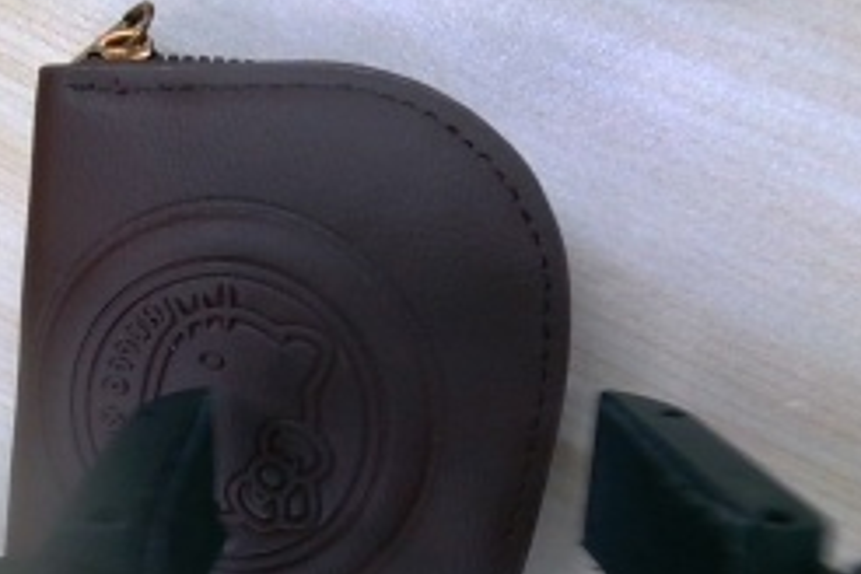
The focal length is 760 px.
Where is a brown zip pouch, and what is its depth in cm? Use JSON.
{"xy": [295, 246], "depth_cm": 10.7}
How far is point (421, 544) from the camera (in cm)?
11.2
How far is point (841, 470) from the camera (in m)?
0.12
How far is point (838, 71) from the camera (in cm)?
11.0
